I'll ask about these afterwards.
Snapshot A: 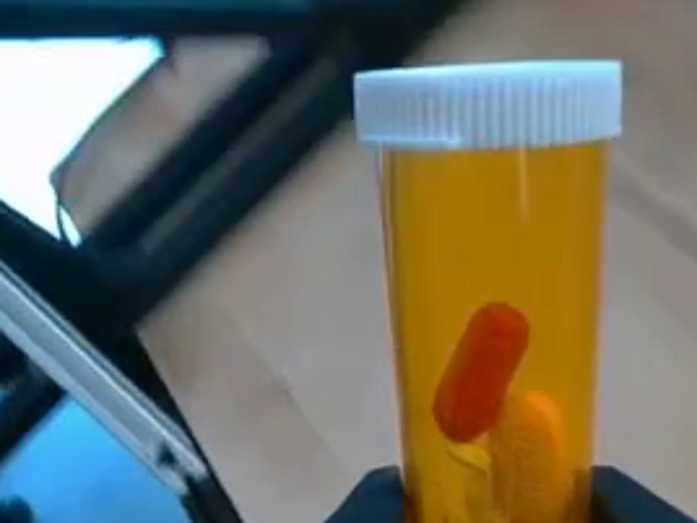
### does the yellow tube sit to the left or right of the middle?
Right

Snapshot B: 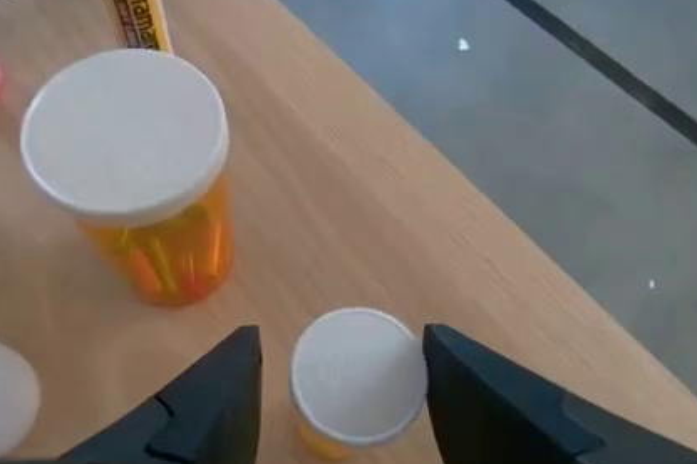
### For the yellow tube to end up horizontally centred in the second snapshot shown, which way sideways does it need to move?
Right

